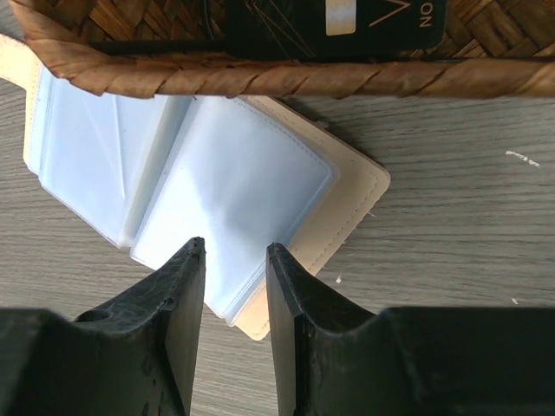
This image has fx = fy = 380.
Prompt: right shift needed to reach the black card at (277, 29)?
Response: yes

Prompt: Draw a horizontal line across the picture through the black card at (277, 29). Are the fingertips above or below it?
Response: below

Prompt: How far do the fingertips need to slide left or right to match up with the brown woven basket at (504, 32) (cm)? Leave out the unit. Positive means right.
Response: 7.6

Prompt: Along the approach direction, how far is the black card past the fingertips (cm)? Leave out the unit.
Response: 3.4

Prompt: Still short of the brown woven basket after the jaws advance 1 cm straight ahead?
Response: yes

